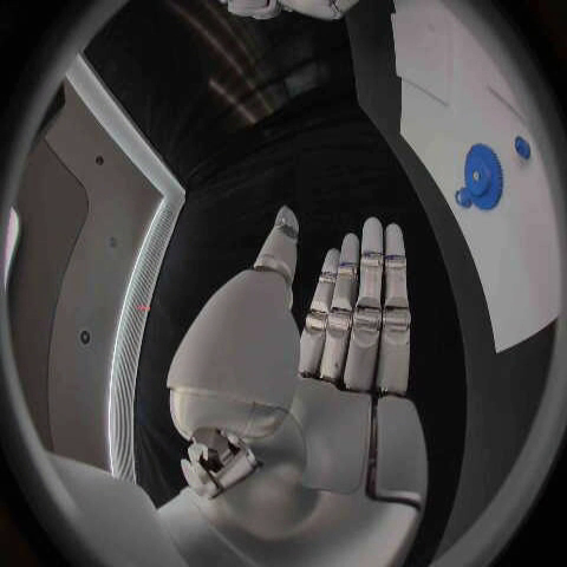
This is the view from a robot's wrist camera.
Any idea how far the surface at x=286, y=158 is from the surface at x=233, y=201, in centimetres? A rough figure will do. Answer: 48 centimetres
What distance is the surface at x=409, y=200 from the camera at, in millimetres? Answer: 645 millimetres
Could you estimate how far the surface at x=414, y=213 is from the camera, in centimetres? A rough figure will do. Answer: 62 centimetres
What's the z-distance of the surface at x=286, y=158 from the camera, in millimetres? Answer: 1081 millimetres
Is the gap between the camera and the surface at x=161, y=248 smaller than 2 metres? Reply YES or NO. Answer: YES
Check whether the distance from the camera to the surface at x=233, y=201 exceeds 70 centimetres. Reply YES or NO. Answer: YES
